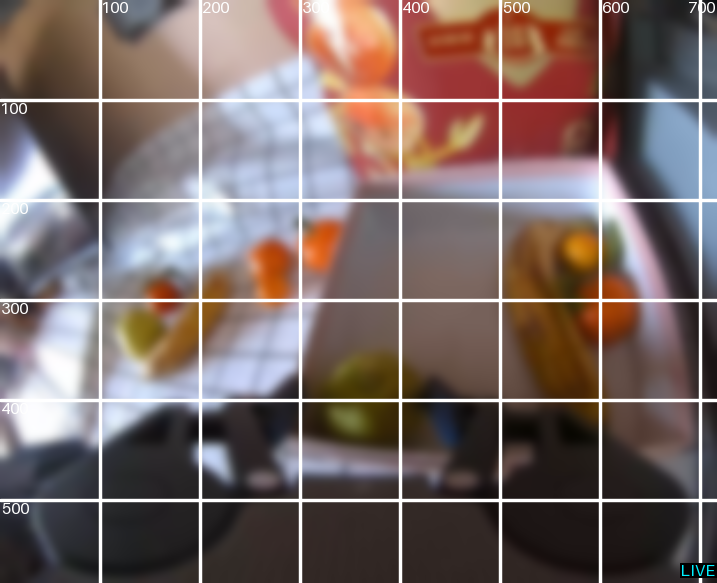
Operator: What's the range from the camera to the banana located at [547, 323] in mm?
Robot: ~167 mm.
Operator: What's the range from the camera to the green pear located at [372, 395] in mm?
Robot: ~128 mm.
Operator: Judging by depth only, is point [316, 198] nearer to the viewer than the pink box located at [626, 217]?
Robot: No.
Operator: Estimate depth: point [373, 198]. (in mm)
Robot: ~255 mm.
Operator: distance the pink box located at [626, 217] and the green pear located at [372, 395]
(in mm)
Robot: ~185 mm.
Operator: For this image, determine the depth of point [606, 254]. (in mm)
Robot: ~181 mm.
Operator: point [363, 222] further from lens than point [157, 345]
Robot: No.
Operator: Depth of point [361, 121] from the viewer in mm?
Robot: ~247 mm.
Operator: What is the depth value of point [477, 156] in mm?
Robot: ~217 mm.
